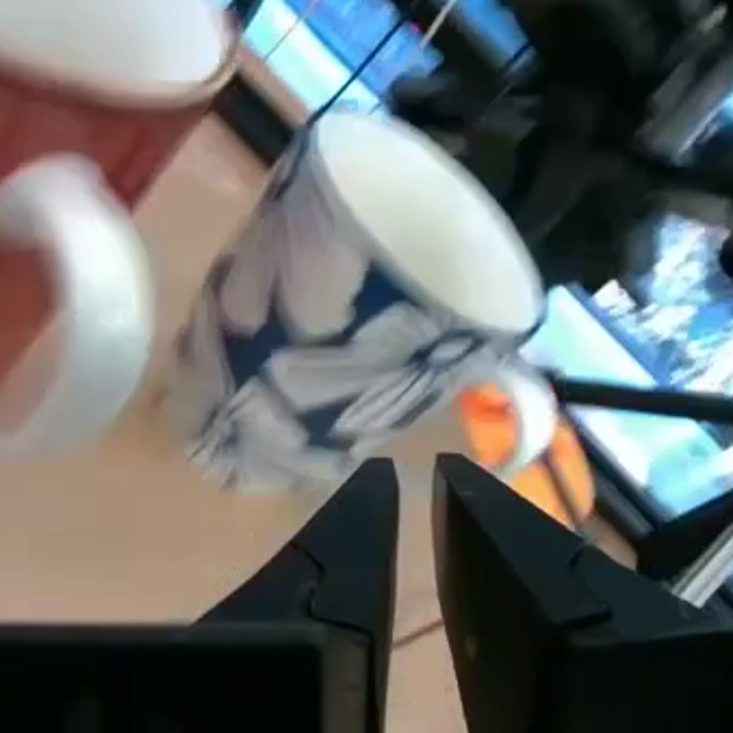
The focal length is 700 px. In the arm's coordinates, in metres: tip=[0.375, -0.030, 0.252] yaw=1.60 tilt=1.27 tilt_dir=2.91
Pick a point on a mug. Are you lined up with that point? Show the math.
Mug: at (367, 311)
Spot straight below the gripper: (103, 714)
Offset right in the picture ≈ 0.002 m
Offset up in the picture ≈ 0.060 m
Picture right, in the arm's axes = (cos(yaw), sin(yaw)) = (cos(1.60), sin(1.60)) = (-0.029, 1.000)
Picture up, in the arm's axes = (-sin(yaw), cos(yaw)) = (-1.000, -0.029)
Move = offset right × picture right + offset up × picture up = 0.002 × (-0.029, 1.000) + 0.060 × (-1.000, -0.029) = (-0.060, 0.000) m
Goal = tip + move = (0.375, -0.030) + (-0.060, 0.000) = (0.315, -0.030) m
Length of the move = √((-0.060)² + 0.000²) = 0.060 m
Lined up (within 0.02 m)? 0.060 ≥ 0.02, so no
